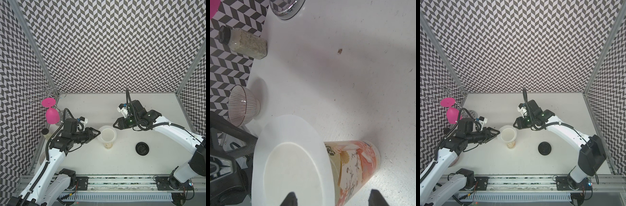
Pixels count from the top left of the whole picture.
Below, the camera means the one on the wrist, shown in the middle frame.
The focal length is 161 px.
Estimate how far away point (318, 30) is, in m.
0.37
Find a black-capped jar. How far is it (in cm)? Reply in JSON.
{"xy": [244, 42], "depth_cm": 41.5}
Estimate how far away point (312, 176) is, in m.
0.13
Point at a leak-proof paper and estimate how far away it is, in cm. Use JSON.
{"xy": [292, 178], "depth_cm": 14.1}
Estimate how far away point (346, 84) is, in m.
0.32
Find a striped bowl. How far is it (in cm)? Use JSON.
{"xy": [244, 105], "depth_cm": 47.9}
